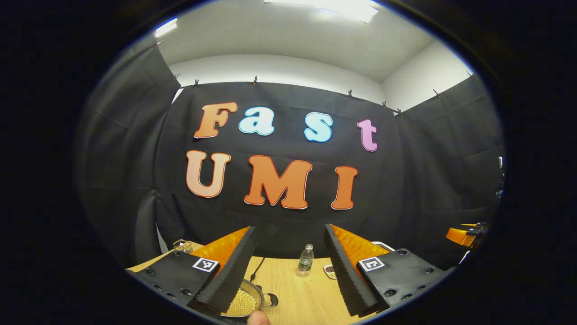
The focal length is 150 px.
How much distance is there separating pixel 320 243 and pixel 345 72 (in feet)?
7.474

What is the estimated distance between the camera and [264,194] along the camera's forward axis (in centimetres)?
79.3

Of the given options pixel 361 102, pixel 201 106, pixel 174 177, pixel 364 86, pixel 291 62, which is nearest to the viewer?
pixel 174 177

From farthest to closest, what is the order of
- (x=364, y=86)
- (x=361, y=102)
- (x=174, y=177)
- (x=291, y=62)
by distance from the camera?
(x=364, y=86) → (x=291, y=62) → (x=361, y=102) → (x=174, y=177)

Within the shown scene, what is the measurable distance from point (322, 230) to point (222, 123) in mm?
1013

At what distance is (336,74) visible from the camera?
57.97 inches

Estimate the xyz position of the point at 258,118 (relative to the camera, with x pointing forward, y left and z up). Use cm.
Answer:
(89.2, 19.0, 35.4)

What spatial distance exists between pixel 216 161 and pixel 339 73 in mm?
1919

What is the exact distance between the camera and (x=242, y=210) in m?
0.764

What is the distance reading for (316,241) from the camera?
30.85 inches

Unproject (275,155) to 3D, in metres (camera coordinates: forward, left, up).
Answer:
(0.834, 0.071, 0.063)

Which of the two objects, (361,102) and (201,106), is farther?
(361,102)

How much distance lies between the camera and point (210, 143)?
81.6cm

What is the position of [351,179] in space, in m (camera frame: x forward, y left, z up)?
(0.872, -0.417, -0.103)

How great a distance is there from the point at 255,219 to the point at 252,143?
511 mm

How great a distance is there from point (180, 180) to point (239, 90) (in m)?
0.856

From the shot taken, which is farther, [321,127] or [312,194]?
[321,127]

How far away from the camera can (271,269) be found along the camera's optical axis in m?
0.545

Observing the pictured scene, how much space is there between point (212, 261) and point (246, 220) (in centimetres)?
77.5

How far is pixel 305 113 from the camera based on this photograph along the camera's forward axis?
36.60 inches

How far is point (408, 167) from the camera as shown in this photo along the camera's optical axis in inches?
34.21

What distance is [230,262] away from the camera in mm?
70

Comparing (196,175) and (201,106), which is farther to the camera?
(201,106)
